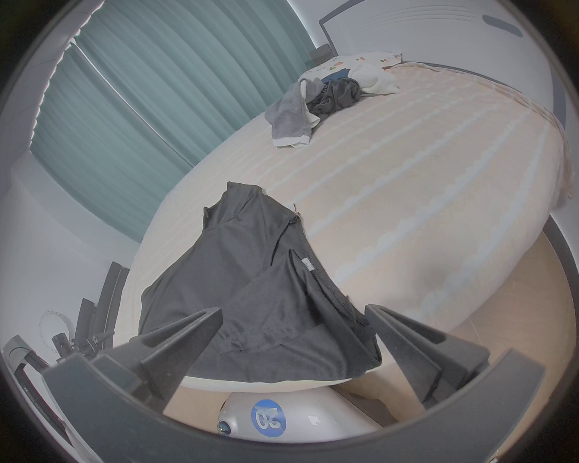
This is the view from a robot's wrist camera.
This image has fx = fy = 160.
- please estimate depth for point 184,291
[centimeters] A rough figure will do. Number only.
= 28
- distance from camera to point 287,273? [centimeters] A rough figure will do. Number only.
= 19
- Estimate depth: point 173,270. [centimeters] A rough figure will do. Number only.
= 36
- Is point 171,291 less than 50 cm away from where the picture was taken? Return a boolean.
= true
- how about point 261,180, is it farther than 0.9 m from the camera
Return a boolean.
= false
